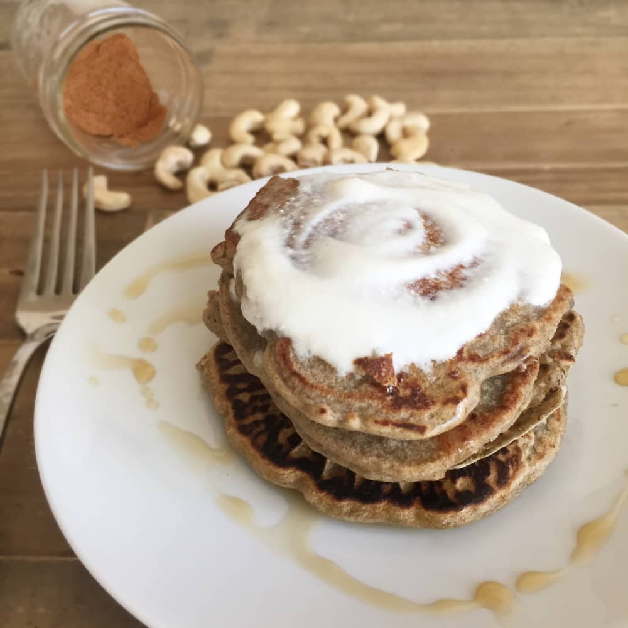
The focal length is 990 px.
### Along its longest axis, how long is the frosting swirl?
~9.8 cm

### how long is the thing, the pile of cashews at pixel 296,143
~12.6 cm

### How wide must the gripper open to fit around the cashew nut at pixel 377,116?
~1.5 cm

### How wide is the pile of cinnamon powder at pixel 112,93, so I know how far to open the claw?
~4.9 cm

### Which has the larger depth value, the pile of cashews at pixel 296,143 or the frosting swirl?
the pile of cashews

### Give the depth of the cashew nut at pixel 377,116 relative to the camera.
~46.0 cm

